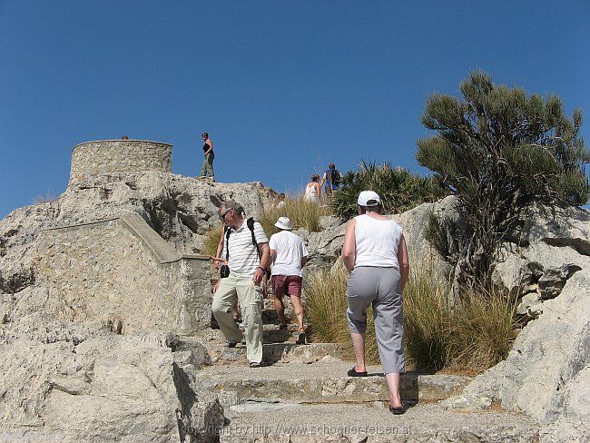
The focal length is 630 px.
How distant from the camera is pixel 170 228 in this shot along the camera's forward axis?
49.2 feet

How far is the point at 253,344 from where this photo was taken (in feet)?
21.5

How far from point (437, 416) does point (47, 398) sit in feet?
9.11

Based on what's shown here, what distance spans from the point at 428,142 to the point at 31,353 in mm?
5476

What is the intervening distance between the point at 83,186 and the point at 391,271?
448 inches

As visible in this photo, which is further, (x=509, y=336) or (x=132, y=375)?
(x=509, y=336)

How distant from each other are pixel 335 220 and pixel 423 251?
476cm

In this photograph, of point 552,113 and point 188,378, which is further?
point 552,113

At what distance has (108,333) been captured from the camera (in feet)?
15.7

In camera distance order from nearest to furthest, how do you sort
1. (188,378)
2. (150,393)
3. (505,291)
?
(150,393), (188,378), (505,291)

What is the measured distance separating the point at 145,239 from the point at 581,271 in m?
6.32

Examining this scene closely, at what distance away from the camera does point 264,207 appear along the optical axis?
16.5 m

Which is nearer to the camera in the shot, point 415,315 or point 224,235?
point 415,315

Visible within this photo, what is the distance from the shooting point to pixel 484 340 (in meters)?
5.82

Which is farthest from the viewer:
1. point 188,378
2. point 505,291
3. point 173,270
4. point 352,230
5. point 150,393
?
point 173,270

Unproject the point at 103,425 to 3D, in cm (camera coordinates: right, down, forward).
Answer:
(-105, 111, 346)

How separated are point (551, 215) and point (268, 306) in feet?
14.5

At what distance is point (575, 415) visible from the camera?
157 inches

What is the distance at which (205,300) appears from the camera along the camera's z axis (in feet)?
27.7

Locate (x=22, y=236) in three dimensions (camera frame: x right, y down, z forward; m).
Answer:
(-5.52, 0.30, 12.78)

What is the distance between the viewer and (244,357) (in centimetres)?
712

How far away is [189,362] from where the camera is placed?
5668mm

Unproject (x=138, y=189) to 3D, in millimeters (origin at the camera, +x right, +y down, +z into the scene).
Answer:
(-3705, -762, 14953)
